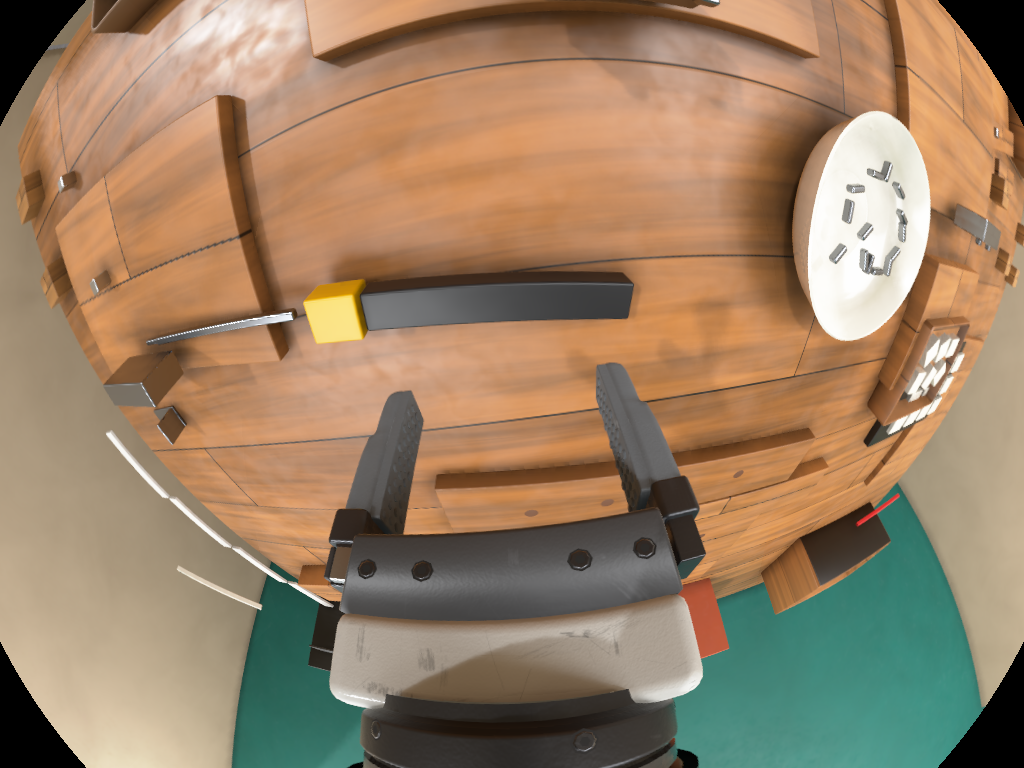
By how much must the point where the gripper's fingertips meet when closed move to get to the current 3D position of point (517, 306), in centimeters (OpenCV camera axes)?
(0.6, -5.3, 8.6)

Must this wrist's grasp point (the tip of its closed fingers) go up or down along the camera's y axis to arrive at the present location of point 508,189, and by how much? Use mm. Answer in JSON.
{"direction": "up", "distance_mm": 125}

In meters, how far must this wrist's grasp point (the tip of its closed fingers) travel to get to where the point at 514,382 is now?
0.159

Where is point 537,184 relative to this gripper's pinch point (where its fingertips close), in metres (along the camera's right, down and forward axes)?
(0.018, -0.128, 0.060)

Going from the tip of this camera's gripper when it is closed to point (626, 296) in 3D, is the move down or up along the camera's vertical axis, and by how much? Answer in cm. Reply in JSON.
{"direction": "up", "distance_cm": 6.2}

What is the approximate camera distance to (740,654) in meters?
0.803

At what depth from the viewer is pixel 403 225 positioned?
0.203 metres

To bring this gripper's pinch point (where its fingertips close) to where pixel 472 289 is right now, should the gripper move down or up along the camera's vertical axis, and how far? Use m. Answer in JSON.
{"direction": "up", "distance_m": 0.062}

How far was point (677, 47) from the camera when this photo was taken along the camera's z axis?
124 millimetres

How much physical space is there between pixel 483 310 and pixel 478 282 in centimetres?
1.9

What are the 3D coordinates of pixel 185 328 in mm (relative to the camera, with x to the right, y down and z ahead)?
(-299, -51, 213)

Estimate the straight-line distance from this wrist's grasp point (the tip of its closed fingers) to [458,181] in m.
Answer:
0.145

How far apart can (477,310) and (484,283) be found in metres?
0.019

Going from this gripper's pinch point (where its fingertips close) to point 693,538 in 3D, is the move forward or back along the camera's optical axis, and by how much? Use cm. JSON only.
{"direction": "back", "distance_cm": 6.3}

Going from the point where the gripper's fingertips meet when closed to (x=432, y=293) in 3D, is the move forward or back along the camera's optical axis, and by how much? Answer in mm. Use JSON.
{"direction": "forward", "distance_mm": 75}

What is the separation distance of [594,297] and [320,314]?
0.590 ft

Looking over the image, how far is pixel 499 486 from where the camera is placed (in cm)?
34.7

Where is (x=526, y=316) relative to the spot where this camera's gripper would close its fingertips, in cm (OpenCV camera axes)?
(1.2, -4.8, 9.1)

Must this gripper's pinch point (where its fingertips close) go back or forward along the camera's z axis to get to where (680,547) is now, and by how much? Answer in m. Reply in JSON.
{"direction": "back", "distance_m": 0.064}

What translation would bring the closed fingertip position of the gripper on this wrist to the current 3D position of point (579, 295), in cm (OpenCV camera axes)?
(4.6, -6.1, 8.5)
